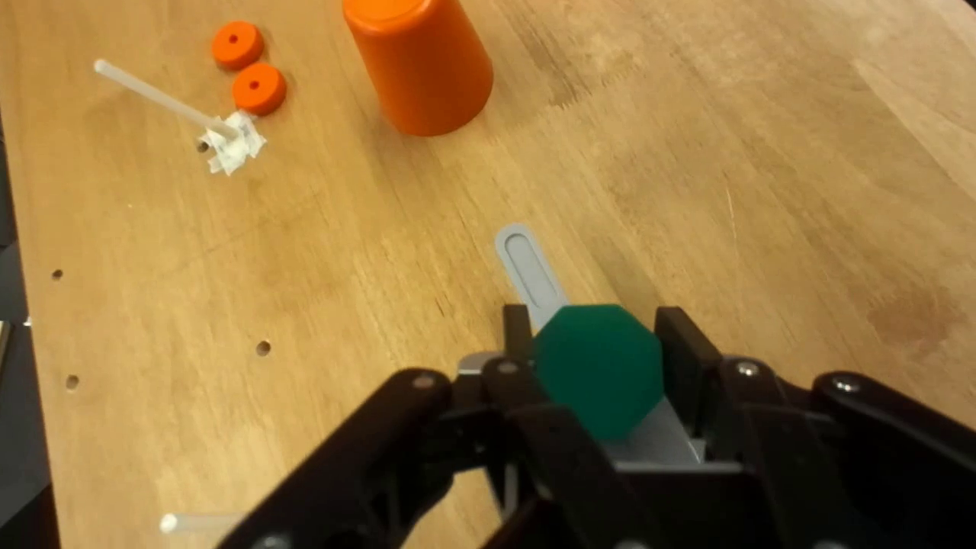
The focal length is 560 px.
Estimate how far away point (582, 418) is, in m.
0.153
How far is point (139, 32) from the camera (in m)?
0.440
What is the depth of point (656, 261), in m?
0.305
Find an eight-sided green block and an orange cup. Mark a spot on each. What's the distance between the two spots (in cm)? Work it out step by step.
Eight-sided green block: pixel (598, 349), depth ~ 15.8 cm
Orange cup: pixel (422, 50), depth ~ 29.7 cm
Difference in the image plane ~ 15.6 cm
Depth difference = 29.7 - 15.8 = 13.9 cm
Distance = sqrt(difference in the image plane**2 + depth difference**2) = sqrt(15.6**2 + 13.9**2) = 20.9 cm
